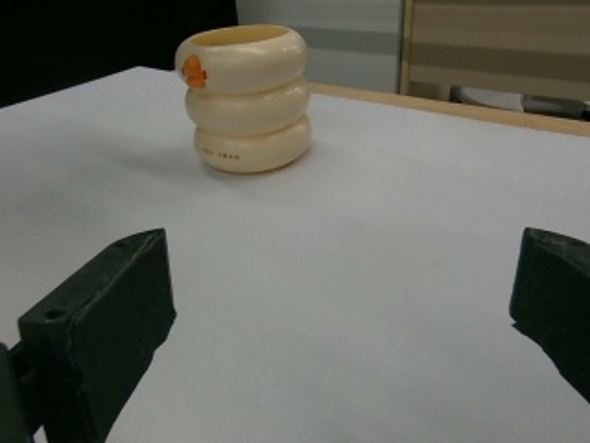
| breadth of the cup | 9.6 cm |
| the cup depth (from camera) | 29.3 cm |
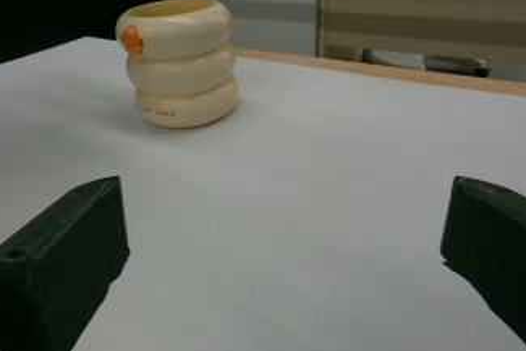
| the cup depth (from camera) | 29.4 cm |
